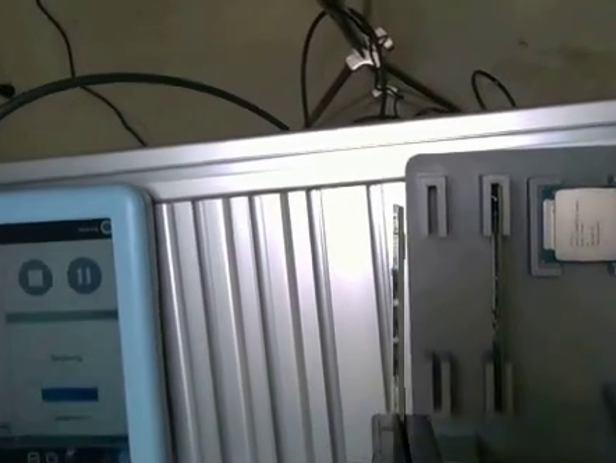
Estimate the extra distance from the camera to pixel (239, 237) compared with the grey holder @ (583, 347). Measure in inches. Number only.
2.0
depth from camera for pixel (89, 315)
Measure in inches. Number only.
14.4
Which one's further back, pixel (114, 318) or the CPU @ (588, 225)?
pixel (114, 318)
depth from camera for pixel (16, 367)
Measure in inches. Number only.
15.0
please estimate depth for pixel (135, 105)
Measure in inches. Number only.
52.0
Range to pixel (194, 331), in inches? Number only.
15.0
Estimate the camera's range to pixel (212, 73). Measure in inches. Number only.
50.1
